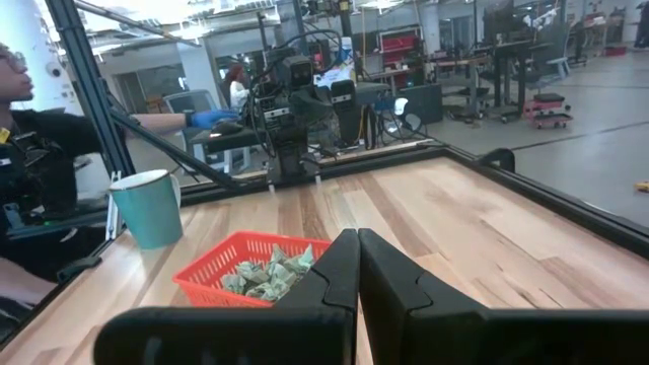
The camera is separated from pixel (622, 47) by 157.9 in.
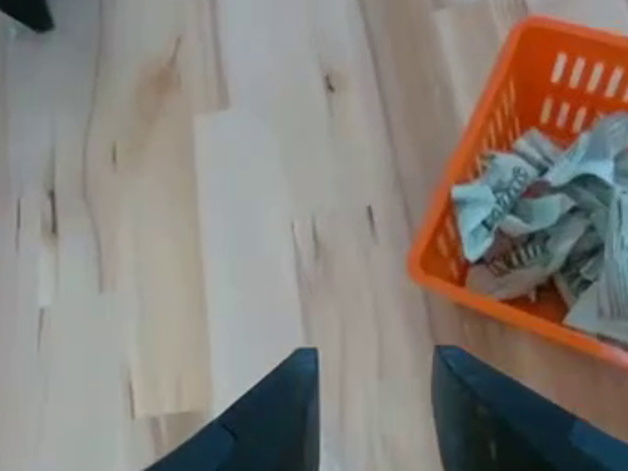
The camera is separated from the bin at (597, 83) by 9.0 in.
